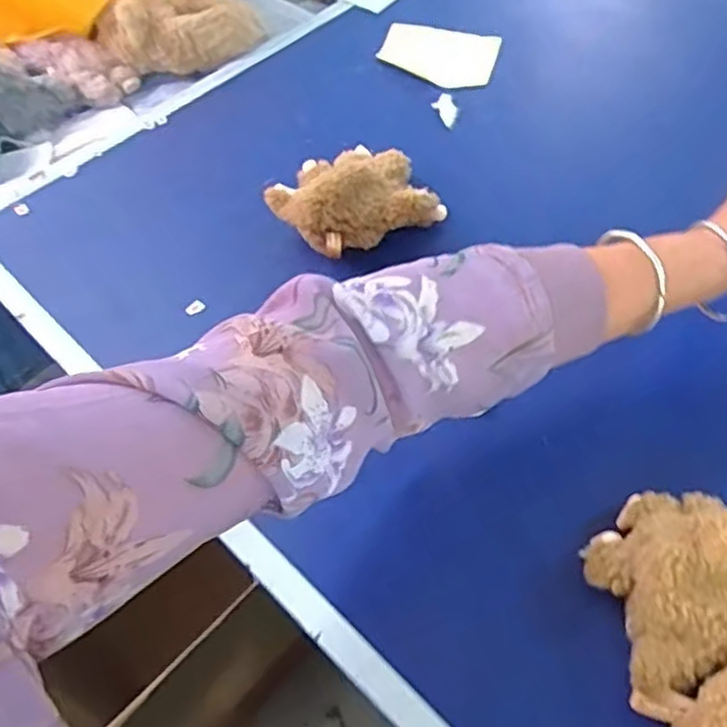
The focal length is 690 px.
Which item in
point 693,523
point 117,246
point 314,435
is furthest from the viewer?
point 117,246

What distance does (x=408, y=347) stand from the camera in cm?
34.3

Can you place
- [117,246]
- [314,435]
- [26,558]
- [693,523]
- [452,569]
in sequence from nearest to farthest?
1. [26,558]
2. [314,435]
3. [693,523]
4. [452,569]
5. [117,246]

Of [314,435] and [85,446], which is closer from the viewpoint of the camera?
[85,446]

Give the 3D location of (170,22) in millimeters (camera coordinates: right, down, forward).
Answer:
(-183, -335, 722)

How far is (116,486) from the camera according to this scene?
24.8 cm

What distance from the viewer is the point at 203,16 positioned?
2.387 ft

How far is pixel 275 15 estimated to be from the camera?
0.82m

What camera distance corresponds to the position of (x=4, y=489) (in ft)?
0.75

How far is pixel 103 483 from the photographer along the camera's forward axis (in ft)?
0.80

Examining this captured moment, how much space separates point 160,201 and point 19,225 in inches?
4.53

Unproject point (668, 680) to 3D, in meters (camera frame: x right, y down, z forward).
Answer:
(0.158, 0.164, 0.333)

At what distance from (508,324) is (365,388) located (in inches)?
3.43

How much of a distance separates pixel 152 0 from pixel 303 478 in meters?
0.65

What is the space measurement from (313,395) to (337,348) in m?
0.03

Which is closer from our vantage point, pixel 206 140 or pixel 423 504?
pixel 423 504

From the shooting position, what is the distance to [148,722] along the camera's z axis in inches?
26.62

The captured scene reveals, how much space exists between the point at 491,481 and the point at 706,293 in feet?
0.60

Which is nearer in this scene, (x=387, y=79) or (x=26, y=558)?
(x=26, y=558)

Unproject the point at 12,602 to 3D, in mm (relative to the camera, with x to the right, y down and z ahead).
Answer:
(-103, 72, 225)

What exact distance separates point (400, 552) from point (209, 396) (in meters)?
0.22

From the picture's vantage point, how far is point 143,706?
2.185 ft

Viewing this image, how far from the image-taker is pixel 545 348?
0.37 metres
